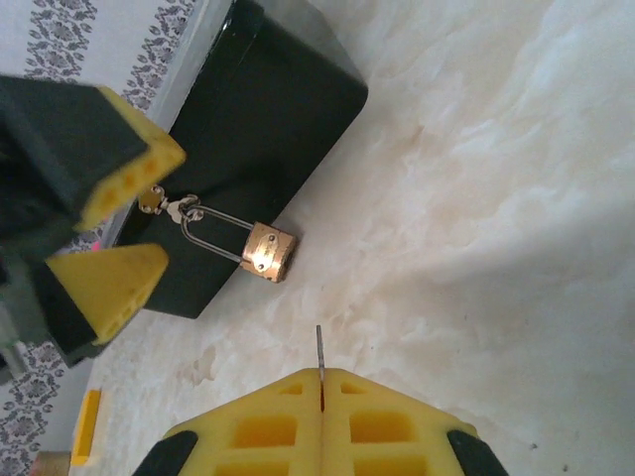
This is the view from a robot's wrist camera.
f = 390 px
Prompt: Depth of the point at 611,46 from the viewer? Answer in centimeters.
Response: 11.8

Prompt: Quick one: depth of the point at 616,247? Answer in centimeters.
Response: 10.1

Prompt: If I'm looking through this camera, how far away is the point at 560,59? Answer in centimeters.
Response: 13.1

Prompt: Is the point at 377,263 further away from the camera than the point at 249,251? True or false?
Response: false

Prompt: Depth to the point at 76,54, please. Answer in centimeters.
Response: 57.8

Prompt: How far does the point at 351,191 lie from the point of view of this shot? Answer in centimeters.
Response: 20.6

